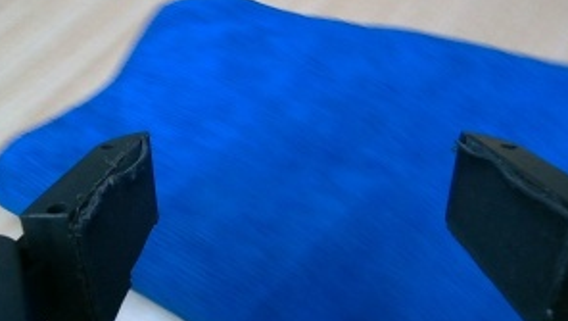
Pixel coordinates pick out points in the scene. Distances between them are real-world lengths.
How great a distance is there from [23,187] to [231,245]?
104mm

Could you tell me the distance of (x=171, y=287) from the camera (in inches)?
6.25

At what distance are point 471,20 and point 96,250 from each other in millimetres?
205

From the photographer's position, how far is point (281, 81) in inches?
8.05

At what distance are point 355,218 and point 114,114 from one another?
5.10 inches

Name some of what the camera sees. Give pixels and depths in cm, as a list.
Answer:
- blue cloth [329, 112]: 19.1 cm

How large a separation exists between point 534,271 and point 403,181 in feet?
0.31

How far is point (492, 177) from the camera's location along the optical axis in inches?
3.32

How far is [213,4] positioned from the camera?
0.24 meters

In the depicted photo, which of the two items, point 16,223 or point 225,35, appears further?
point 225,35

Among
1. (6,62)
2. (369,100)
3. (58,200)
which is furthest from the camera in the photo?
(6,62)

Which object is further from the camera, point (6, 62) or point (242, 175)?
point (6, 62)

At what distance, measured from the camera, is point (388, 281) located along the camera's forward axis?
0.15m

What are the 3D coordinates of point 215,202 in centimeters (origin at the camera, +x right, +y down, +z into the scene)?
(-2.9, 1.8, 17.5)

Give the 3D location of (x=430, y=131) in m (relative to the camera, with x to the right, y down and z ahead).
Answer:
(0.062, -0.012, 0.177)

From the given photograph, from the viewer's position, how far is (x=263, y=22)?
0.745 ft

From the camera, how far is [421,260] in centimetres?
15.2

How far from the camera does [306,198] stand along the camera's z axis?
0.559 ft
